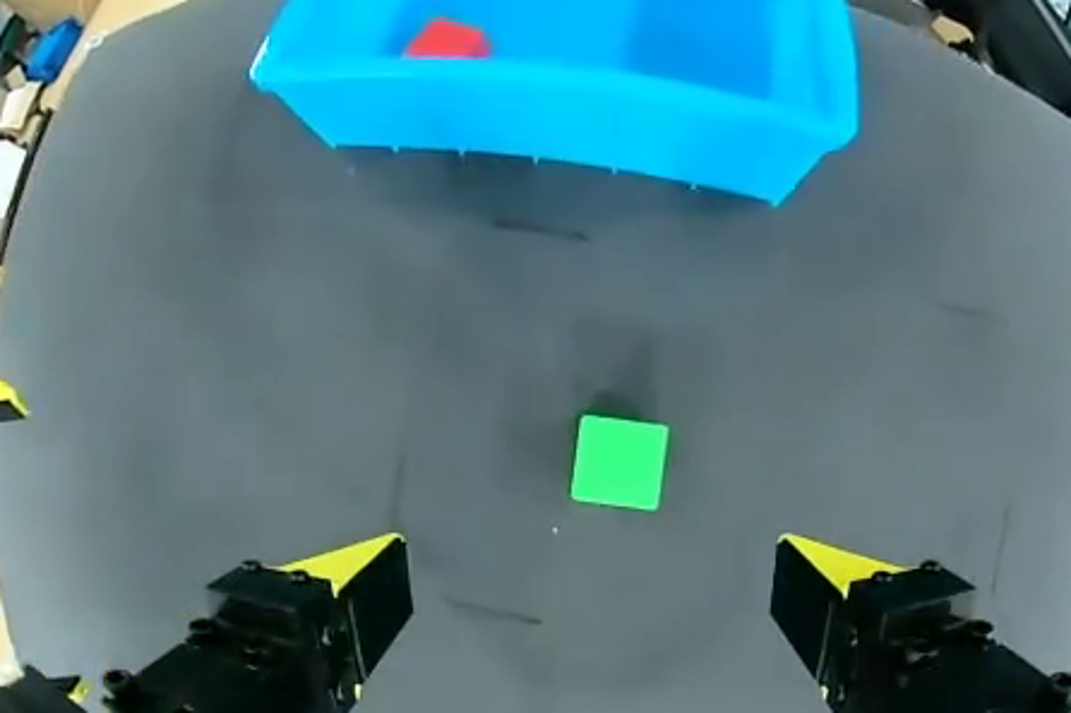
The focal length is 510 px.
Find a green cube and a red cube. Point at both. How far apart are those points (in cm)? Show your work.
Green cube: pixel (620, 464), depth ~ 16.4 cm
Red cube: pixel (445, 39), depth ~ 17.7 cm
Difference across the image ~ 18.8 cm
Depth difference = 17.7 - 16.4 = 1.3 cm
Straight-line distance = sqrt(difference across the image**2 + depth difference**2) = sqrt(18.8**2 + 1.3**2) = 18.8 cm
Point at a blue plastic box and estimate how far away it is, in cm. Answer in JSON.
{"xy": [546, 128], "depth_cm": 17.7}
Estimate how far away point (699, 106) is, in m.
0.140
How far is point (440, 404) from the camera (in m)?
0.193
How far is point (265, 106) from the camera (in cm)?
20.7
